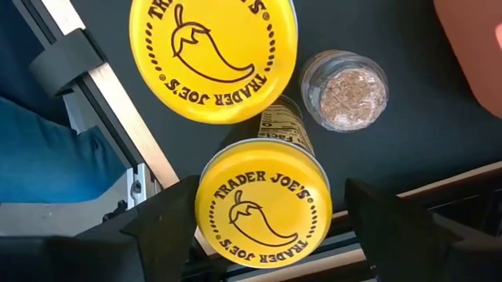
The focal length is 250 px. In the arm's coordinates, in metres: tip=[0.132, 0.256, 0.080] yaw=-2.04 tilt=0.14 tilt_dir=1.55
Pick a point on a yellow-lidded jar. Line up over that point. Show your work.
Yellow-lidded jar: at (263, 205)
Going straight down, the gripper lands at: (276, 185)
Offset right in the picture ≈ -0.003 m
Offset up in the picture ≈ 0.006 m, after correcting for the viewing angle (in raw pixels, the point is below the landing spot)
Picture right, in the arm's axes = (cos(yaw), sin(yaw)) = (cos(-2.04), sin(-2.04)) = (-0.452, -0.892)
Picture up, in the arm's axes = (-sin(yaw), cos(yaw)) = (0.892, -0.452)
Move = offset right · picture right + offset up · picture up = -0.003 · (-0.452, -0.892) + 0.006 · (0.892, -0.452) = (0.007, 0.000) m
New position = tip + move = (0.132, 0.256) + (0.007, 0.000) = (0.139, 0.256) m
Distance to move = √(0.007² + 0.000²) = 0.007 m
Lined up to begin with (within 0.02 m)? 0.007 < 0.02, so yes
